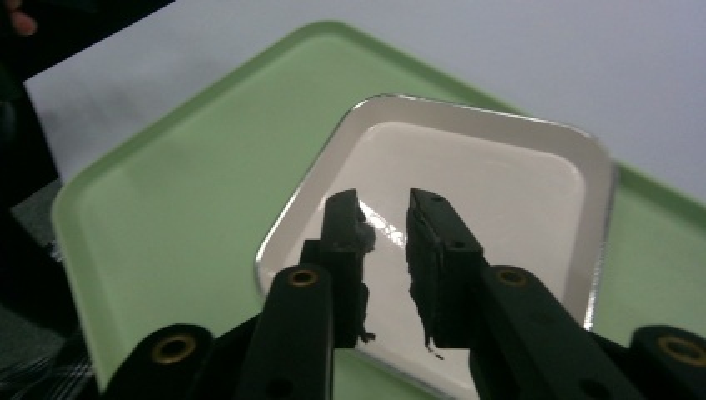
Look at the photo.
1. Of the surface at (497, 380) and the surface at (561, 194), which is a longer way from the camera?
The surface at (561, 194).
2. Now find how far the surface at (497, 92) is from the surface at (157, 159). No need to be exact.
10 inches.
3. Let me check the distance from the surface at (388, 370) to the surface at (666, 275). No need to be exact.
5 inches.
